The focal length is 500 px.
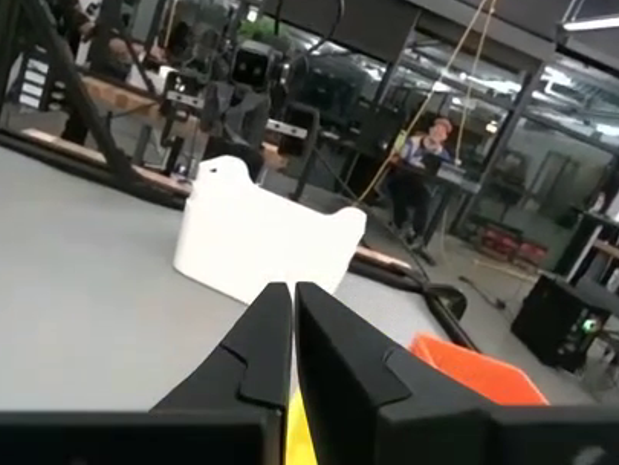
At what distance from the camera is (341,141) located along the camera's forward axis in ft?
13.559

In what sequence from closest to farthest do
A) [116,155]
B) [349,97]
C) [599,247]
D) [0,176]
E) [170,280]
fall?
[170,280] → [0,176] → [116,155] → [599,247] → [349,97]

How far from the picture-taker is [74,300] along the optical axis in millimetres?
426

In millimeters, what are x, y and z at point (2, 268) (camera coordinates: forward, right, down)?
(422, -278, 33)

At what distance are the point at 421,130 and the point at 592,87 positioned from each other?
5.259 ft

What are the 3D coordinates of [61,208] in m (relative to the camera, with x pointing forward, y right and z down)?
(0.588, -0.308, -0.029)

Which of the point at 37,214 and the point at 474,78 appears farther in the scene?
the point at 474,78

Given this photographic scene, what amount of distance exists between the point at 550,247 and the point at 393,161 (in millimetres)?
1955

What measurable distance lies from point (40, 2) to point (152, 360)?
0.537 metres

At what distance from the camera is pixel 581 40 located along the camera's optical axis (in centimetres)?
453.8

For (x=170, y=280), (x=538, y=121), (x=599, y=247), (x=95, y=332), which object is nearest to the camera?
(x=95, y=332)

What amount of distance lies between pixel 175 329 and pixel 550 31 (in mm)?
4938

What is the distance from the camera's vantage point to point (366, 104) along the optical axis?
13.752 feet

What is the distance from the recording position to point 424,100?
4.514 metres

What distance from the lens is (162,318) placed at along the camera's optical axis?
1.514 ft

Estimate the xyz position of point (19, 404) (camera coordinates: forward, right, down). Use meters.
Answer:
(0.298, -0.184, 0.109)

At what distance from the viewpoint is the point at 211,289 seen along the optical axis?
55.7 centimetres

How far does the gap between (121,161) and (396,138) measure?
3646 millimetres

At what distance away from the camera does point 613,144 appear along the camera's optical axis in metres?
4.821

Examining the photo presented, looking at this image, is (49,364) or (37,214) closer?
(49,364)

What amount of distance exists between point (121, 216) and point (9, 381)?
0.354 meters

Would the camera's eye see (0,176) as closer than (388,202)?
Yes

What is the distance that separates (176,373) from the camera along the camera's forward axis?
0.395 meters
